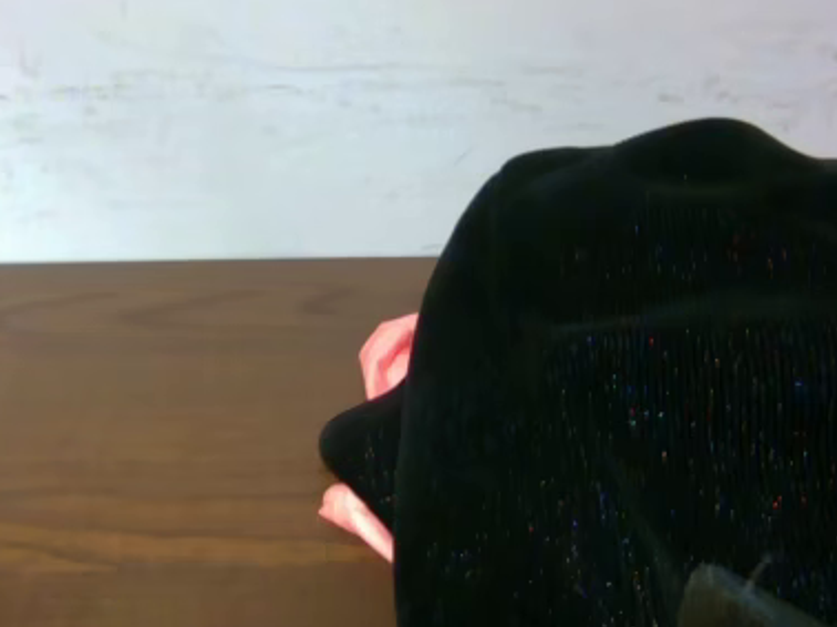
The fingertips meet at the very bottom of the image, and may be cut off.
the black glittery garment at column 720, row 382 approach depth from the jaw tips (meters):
0.14
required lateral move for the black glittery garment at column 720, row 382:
right
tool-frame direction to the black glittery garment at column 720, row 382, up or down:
down
